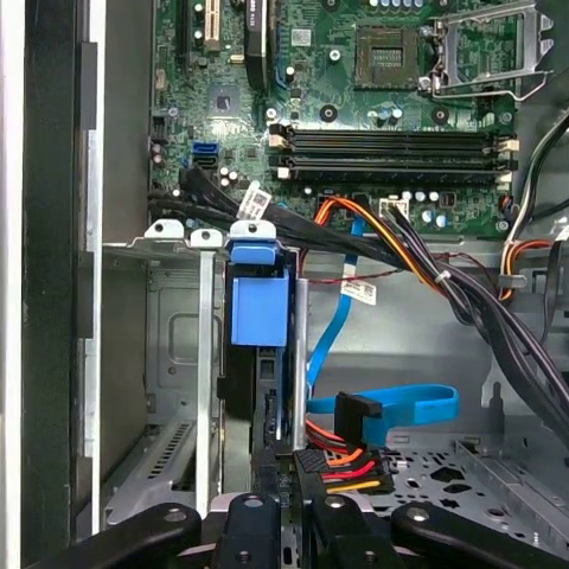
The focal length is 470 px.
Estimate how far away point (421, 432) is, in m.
0.341
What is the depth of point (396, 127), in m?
0.317
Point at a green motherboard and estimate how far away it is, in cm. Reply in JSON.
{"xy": [349, 59], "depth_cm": 31.8}
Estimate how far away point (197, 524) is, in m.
0.097
